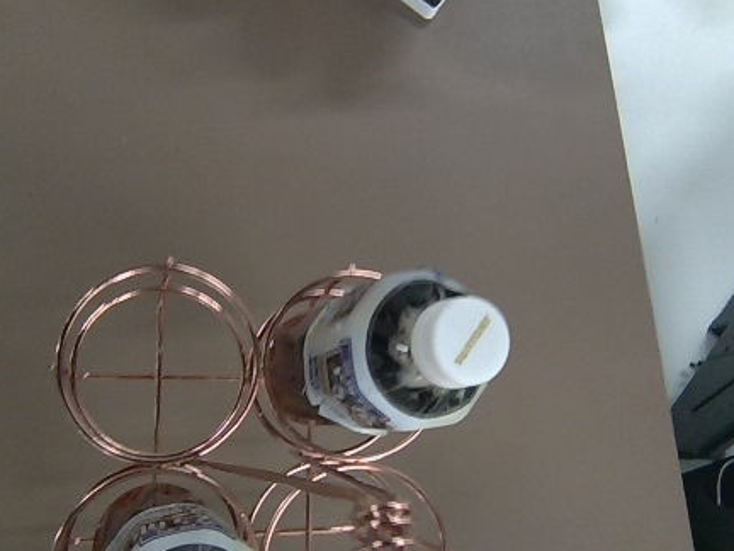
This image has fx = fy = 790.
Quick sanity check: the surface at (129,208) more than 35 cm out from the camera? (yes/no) yes
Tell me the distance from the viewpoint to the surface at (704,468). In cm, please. 61.0 cm
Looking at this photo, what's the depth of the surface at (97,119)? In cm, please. 56.8 cm
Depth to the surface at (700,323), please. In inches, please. 29.9 in
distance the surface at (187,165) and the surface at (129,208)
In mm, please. 52 mm
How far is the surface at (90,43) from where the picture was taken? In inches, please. 22.8 in
